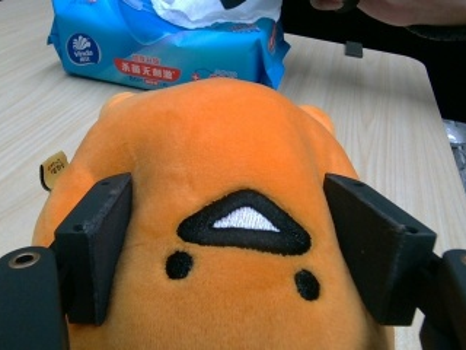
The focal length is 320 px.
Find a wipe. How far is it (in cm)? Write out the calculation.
Pixel: (191, 13)
Edge pixels: (159, 14), (278, 14)
Size in pixels = 278 - 159 = 119 px
Real size ≈ 10.1 cm
Distance from the camera = focal length · real size / size in pixels = 320 · 10.1 / 119 = 27.2 cm
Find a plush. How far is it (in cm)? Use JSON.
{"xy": [232, 280], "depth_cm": 7.0}
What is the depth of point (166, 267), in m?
0.075
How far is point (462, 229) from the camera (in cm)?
19.1
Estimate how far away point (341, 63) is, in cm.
36.9
